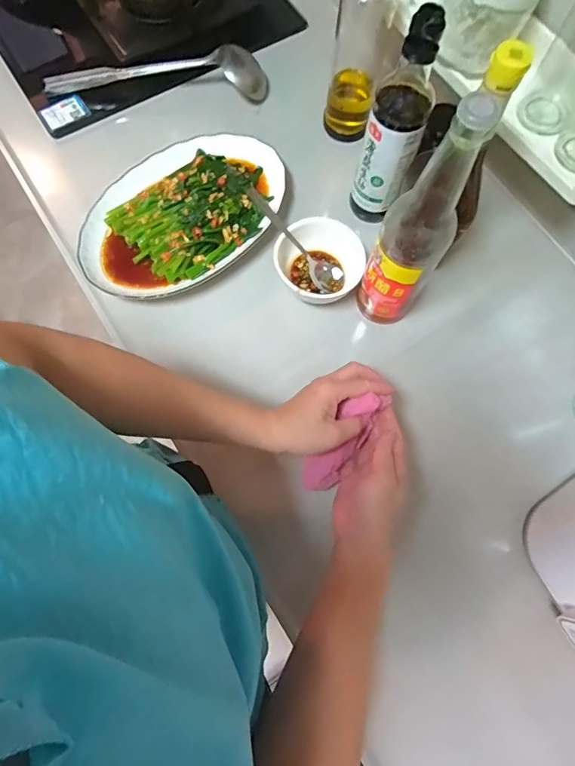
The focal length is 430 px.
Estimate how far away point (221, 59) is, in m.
0.604
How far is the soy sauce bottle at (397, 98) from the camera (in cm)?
48.6
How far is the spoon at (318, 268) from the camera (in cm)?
55.7
